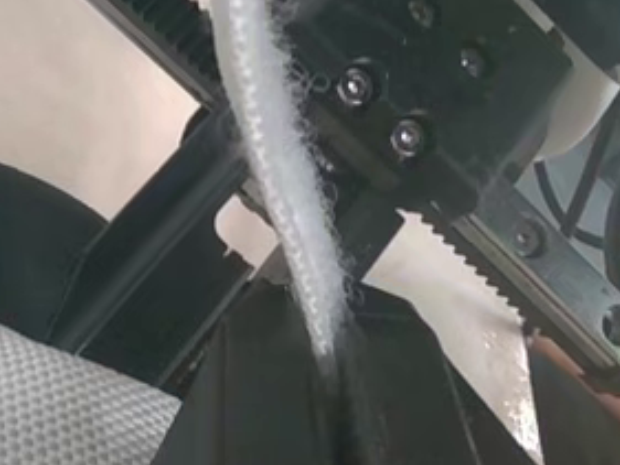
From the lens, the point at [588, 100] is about 133 millimetres away.
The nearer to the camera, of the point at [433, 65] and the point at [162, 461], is the point at [162, 461].
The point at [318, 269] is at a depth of 80 millimetres.
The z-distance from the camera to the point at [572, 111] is 134 millimetres.
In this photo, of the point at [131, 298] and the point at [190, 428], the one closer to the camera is the point at [190, 428].
